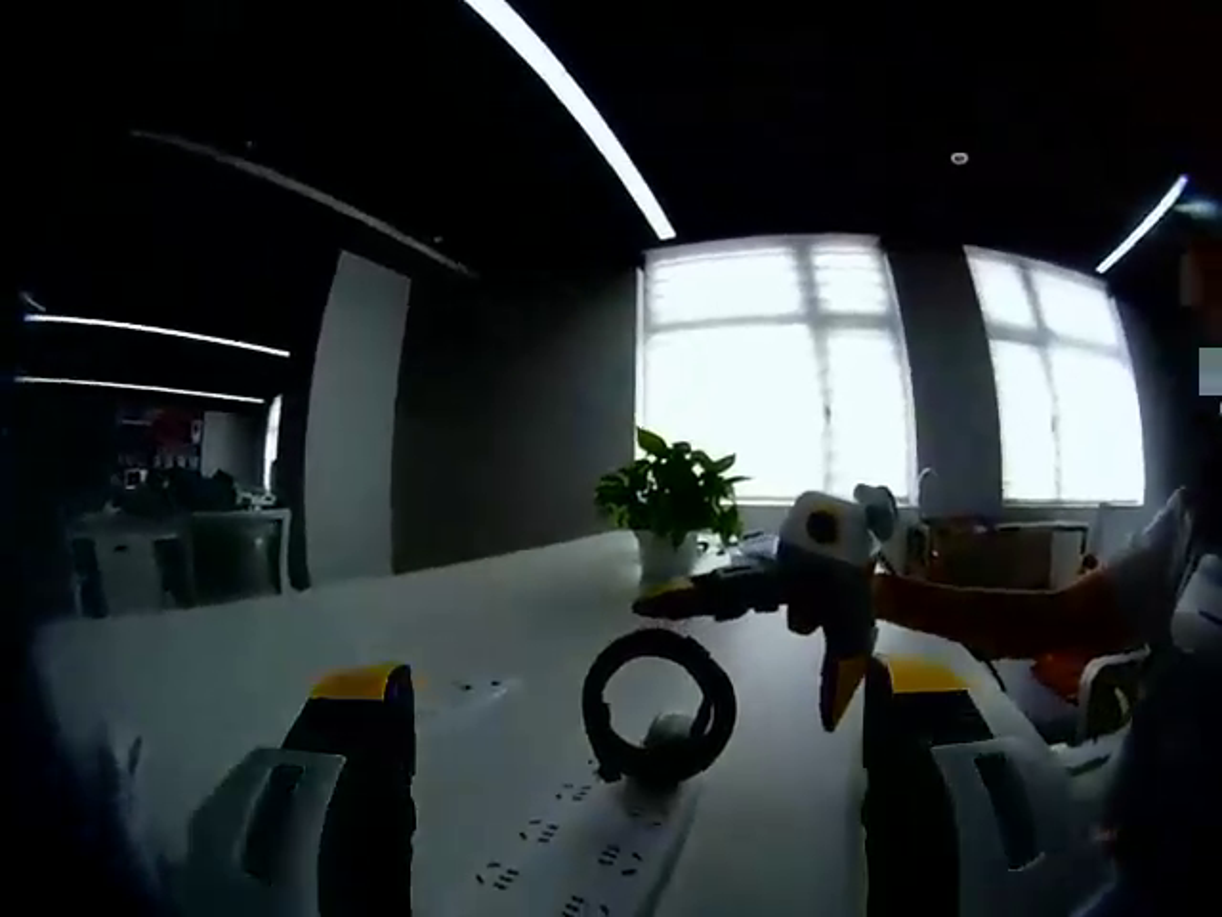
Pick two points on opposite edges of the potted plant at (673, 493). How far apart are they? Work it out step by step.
Actual size ≈ 33.1 cm
Edge pixels: (620, 526), (733, 458)
Apparent size = sqrt((733 - 620)^2 + (526 - 458)^2) = 132 px
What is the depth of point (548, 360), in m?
2.606
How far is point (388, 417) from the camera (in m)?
2.408
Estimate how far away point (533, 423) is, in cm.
261.4
